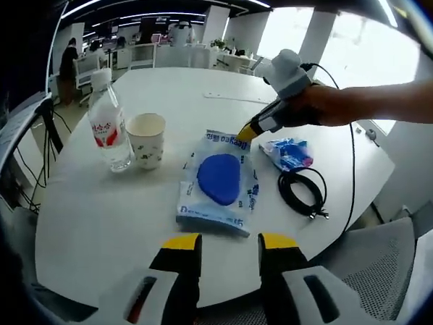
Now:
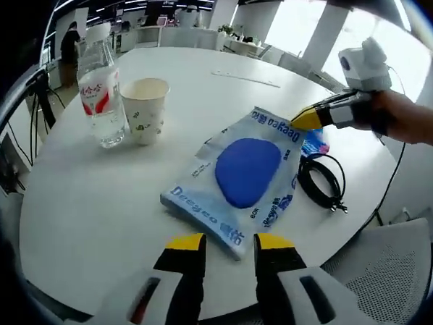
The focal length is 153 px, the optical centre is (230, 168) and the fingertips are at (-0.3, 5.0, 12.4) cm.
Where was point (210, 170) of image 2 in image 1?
[196, 186]
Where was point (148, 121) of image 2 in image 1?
[150, 152]
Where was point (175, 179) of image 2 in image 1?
[176, 197]
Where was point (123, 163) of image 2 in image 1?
[132, 185]
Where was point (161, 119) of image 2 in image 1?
[162, 149]
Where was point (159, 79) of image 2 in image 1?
[157, 115]
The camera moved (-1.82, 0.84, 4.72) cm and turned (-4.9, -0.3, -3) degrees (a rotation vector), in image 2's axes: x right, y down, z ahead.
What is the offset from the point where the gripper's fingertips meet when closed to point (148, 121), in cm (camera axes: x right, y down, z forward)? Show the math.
Match in image 1: (150, 152)
Lens distortion: too large to triangulate
Depth by eye ≈ 16.6 cm
Right of the camera ≈ -10.3 cm
Down from the camera ≈ -5.8 cm
From the fingertips = (right, down, depth) − fingertips = (-10.3, -5.8, 16.6) − (-0.3, 5.0, 12.4) = (-10.0, -10.8, 4.2) cm
Between the fingers? no
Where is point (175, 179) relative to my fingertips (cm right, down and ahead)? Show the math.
Match in image 1: (176, 197)
Lens distortion: small
Corrected for the turn = (176, 197) rotated by (4.9, 0.3, 3) degrees = (176, 181)
Shift in y = 181 − 179 = 2 px, too small to triangulate
Depth by eye ≈ 18.0 cm
Right of the camera ≈ -6.7 cm
Down from the camera ≈ 1.3 cm
From the fingertips = (right, down, depth) − fingertips = (-6.7, 1.3, 18.0) − (-0.3, 5.0, 12.4) = (-6.4, -3.7, 5.6) cm
Between the fingers? no
